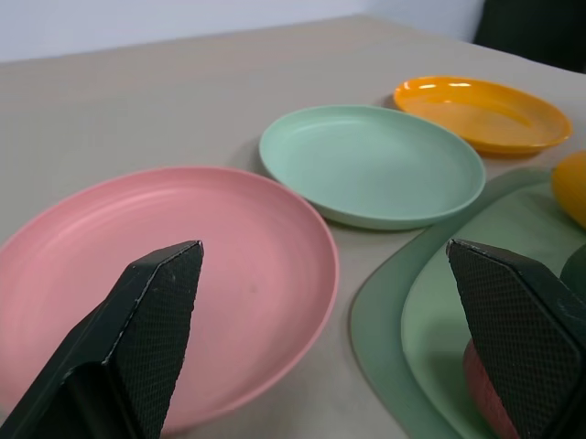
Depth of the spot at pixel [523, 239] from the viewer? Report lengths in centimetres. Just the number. 26.1
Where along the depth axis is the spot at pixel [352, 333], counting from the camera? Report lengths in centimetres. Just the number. 19.4
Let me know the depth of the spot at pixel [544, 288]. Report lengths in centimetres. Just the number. 6.8
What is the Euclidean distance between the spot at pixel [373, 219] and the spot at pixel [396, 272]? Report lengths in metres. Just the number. 0.040
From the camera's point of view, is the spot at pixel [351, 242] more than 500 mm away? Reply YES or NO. NO.
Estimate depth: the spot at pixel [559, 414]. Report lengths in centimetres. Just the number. 6.1
